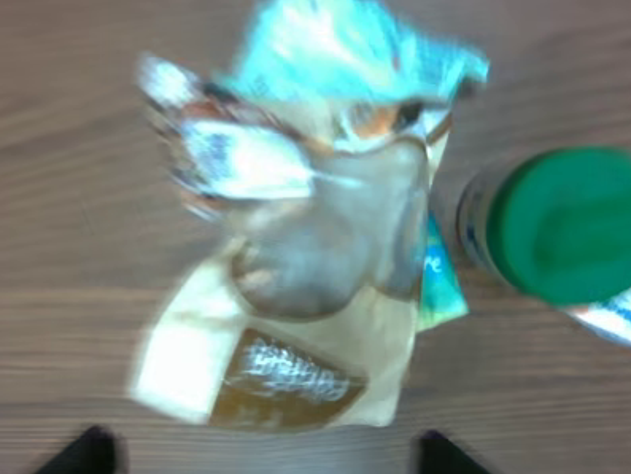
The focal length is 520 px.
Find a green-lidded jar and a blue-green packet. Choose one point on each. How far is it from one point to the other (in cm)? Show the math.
Green-lidded jar: pixel (563, 218), depth ≈ 19.6 cm
Blue-green packet: pixel (444, 307), depth ≈ 25.9 cm
Difference in the image plane ≈ 4.7 cm
Depth difference = 25.9 - 19.6 = 6.3 cm
Distance = √(difference in the image plane² + depth difference²) = √(4.7² + 6.3²) = 7.9 cm
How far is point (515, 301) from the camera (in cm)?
28.3
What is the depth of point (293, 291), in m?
0.27
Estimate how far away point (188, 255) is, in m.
0.30
